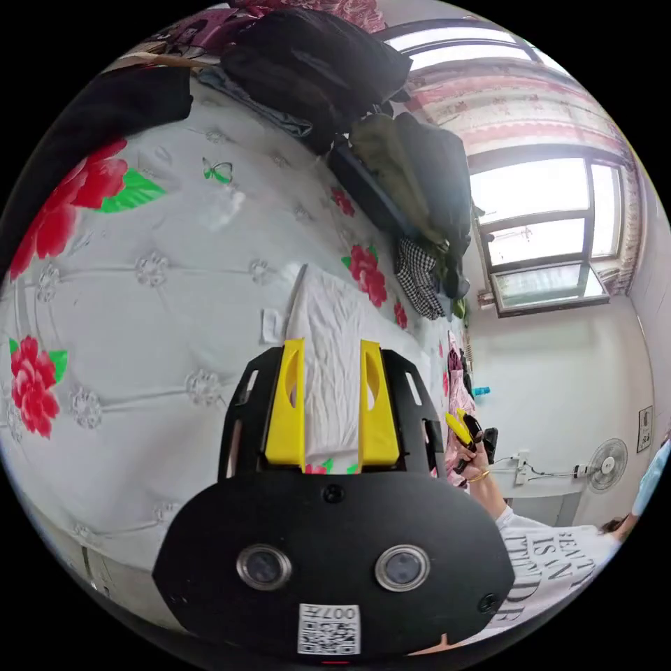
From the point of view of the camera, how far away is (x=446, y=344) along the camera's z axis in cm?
94.5

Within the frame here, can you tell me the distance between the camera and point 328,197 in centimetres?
32.2

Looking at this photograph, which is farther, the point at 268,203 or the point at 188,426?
the point at 268,203

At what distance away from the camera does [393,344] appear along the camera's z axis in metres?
0.436

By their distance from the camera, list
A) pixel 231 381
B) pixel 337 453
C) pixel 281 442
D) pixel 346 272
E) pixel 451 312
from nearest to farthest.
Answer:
pixel 281 442 < pixel 231 381 < pixel 337 453 < pixel 346 272 < pixel 451 312

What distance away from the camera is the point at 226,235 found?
0.173 m

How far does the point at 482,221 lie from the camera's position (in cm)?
131.1

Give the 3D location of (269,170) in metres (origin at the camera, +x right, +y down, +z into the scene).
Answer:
(-0.103, -0.258, 0.218)

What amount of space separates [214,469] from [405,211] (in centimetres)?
54.3

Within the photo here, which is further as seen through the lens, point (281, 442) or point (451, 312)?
point (451, 312)

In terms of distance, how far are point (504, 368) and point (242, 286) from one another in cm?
231.5

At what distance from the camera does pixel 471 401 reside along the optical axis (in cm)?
100.2

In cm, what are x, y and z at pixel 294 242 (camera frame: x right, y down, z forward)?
(-6.0, -13.8, 24.8)

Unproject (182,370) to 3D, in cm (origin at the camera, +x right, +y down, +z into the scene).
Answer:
(-13.2, 2.3, 13.5)

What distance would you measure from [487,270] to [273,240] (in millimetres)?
2351

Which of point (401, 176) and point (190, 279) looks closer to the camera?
point (190, 279)

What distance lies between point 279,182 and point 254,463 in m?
0.339

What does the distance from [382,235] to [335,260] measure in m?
0.266

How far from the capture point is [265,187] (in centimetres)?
21.3

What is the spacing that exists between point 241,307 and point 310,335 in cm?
9.6

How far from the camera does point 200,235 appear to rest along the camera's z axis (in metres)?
0.151

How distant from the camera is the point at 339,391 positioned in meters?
0.278

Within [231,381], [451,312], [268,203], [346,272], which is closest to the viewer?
[231,381]
